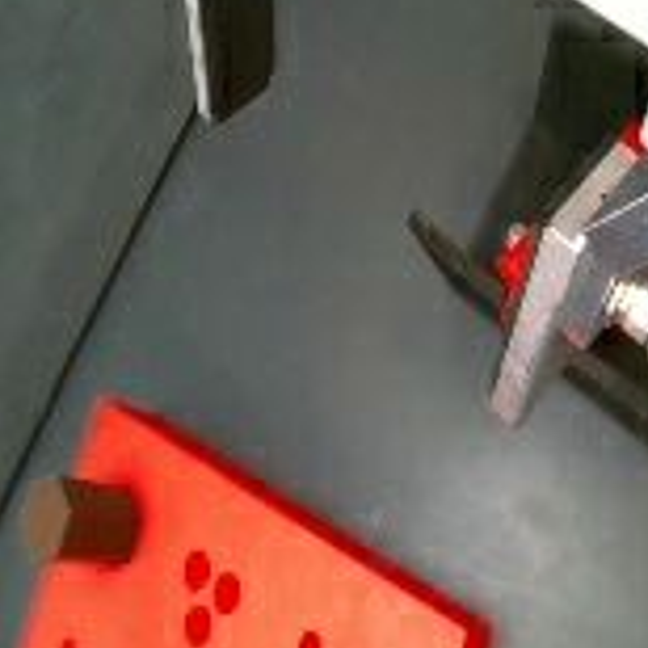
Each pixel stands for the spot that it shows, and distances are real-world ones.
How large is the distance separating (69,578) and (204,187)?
0.661 ft

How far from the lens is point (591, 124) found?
31.9cm

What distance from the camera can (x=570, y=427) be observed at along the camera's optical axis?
1.023 ft

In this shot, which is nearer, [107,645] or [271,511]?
[271,511]

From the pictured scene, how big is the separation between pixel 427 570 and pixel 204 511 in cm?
11.5

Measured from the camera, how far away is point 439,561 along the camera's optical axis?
326mm

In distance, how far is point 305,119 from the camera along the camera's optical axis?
41.5cm

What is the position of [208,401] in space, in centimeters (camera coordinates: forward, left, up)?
(40.7, 7.2, -3.6)

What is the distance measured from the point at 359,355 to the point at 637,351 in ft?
0.461

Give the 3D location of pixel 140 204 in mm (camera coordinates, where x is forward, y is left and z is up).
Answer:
(452, 125, 61)

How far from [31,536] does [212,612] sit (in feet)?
0.302

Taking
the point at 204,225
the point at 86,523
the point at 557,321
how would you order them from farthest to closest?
the point at 204,225 → the point at 86,523 → the point at 557,321

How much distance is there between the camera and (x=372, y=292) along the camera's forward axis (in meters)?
0.371

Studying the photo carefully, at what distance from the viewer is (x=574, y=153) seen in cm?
32.8

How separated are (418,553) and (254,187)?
200 mm

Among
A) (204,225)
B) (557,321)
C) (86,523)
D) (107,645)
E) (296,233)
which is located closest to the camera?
(557,321)

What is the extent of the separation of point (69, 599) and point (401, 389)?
20.4 cm

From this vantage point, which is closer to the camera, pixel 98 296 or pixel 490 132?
pixel 490 132

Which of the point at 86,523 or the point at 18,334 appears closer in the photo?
the point at 86,523

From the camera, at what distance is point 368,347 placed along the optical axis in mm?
366

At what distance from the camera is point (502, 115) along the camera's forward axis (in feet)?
1.171

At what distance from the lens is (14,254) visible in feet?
1.434

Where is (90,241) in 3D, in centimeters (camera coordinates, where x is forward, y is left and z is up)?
(44.8, 15.9, 4.2)
